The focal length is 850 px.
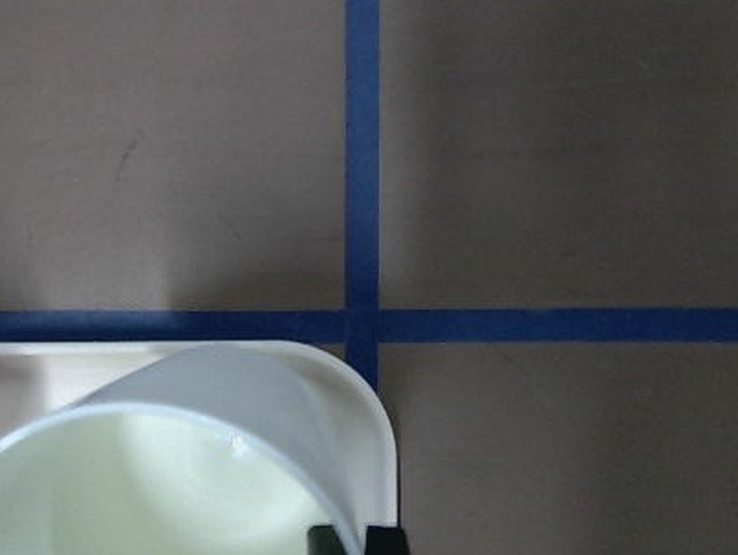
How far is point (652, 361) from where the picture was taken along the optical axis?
0.26 metres

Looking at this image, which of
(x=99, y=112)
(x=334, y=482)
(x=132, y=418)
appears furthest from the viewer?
(x=99, y=112)

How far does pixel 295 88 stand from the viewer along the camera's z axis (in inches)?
9.72

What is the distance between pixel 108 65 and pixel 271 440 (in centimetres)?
14.5

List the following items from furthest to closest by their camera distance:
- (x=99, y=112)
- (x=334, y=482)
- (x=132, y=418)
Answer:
1. (x=99, y=112)
2. (x=132, y=418)
3. (x=334, y=482)

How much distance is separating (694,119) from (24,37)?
19.6cm

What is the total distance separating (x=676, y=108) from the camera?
25.1 cm

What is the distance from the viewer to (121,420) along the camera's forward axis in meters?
0.21

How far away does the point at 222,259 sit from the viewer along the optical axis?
251mm

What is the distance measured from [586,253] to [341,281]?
7.2 cm

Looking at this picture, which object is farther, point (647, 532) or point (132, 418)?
point (647, 532)

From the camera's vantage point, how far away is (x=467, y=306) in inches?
10.03

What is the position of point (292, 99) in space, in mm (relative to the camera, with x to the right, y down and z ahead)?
(-23, -52, 247)

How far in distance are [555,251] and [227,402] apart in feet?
0.42

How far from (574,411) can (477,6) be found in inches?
4.80

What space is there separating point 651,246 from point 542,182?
37mm

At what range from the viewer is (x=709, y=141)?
0.827ft

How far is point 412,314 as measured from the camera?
25.5cm

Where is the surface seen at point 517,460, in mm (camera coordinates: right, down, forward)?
(44, 55, 259)

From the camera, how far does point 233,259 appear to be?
251mm

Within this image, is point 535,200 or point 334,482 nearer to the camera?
point 334,482

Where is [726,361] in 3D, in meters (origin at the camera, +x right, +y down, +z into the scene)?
(0.104, 0.025, 0.258)

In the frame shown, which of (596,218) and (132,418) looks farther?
(596,218)
